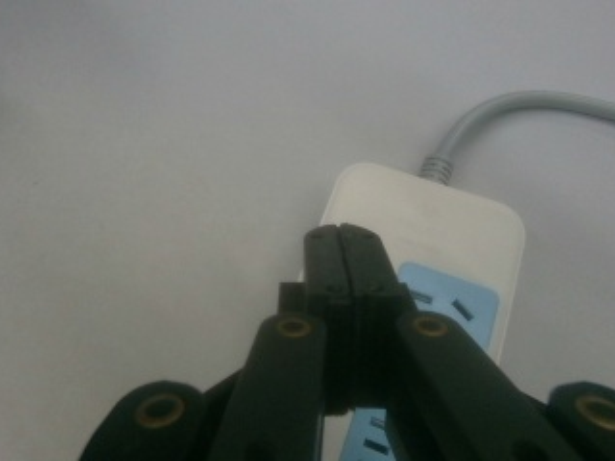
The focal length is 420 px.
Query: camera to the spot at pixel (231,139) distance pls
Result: Close to 0.20 metres.
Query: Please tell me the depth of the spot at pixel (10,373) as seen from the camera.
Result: Close to 0.16 metres.
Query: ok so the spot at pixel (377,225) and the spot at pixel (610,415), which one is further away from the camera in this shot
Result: The more distant is the spot at pixel (377,225).
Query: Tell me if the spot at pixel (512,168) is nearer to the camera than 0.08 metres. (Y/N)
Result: N
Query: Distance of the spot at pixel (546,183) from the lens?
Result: Estimated at 0.19 metres.
